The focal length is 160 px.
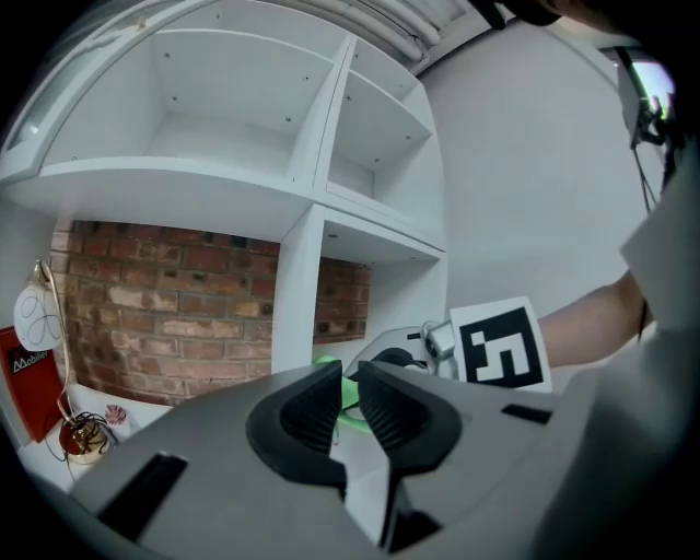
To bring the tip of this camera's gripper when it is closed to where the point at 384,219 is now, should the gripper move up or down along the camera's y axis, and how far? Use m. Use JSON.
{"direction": "up", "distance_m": 0.140}

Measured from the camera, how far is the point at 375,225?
215 mm

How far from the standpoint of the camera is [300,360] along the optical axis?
0.538 ft

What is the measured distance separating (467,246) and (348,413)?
0.69 meters

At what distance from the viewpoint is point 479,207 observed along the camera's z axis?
1.741 feet

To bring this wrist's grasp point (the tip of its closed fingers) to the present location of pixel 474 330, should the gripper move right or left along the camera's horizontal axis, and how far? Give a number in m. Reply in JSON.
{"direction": "right", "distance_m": 0.084}

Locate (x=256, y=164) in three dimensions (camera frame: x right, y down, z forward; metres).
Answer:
(-0.236, -0.292, 0.334)

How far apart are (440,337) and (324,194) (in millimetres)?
185

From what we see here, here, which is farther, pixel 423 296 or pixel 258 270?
pixel 258 270

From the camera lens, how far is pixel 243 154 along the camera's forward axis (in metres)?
0.31

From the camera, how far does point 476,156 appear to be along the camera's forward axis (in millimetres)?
517

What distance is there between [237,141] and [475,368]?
598 mm

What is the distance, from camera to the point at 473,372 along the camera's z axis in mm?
90

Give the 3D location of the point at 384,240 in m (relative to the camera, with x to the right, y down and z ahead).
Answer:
(0.050, -0.059, 0.236)

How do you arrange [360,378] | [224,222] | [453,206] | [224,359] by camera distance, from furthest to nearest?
1. [453,206]
2. [224,359]
3. [224,222]
4. [360,378]

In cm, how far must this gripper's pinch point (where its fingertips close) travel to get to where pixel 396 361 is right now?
8.4

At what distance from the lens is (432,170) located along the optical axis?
1.089 feet

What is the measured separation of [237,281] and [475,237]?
81.5 cm

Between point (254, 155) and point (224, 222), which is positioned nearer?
point (224, 222)

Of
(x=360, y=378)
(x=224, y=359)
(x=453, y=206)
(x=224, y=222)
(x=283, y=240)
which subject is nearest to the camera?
(x=360, y=378)

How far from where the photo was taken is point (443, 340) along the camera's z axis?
0.388ft

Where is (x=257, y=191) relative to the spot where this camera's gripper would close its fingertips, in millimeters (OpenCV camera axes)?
(-105, -147, 39)

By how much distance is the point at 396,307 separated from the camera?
1.332ft

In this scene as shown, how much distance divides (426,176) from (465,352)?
410mm

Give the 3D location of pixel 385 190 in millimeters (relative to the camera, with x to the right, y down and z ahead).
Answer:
(110, -277, 469)

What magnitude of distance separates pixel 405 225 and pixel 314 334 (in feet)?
1.32

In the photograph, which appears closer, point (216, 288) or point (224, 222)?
point (224, 222)
